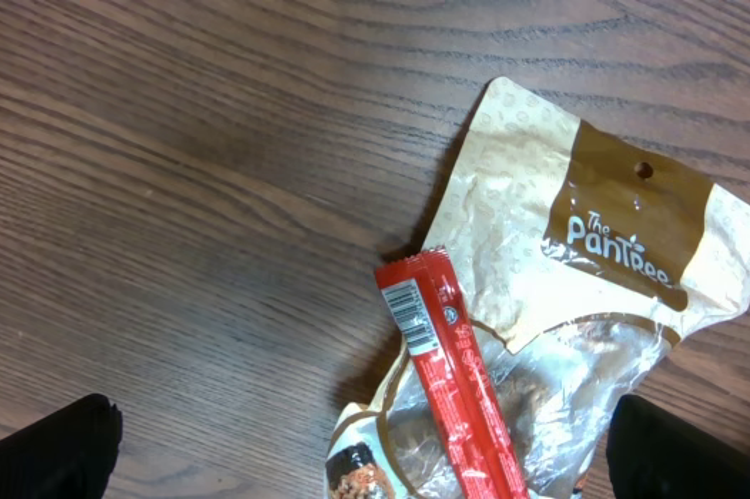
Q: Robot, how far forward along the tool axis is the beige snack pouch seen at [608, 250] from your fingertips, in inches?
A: Roughly 4.1 inches.
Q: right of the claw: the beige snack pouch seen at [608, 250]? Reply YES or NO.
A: YES.
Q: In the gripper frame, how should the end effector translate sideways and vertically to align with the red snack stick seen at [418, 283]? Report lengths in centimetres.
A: The gripper should go 2.8 centimetres right and 2.6 centimetres down.
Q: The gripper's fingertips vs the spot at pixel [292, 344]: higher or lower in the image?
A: The gripper's fingertips are lower in the image.
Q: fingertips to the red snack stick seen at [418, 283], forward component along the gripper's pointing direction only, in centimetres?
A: I'd say 10.5 centimetres.
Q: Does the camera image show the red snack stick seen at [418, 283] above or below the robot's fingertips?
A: The red snack stick seen at [418, 283] appears above the robot's fingertips in the camera image.
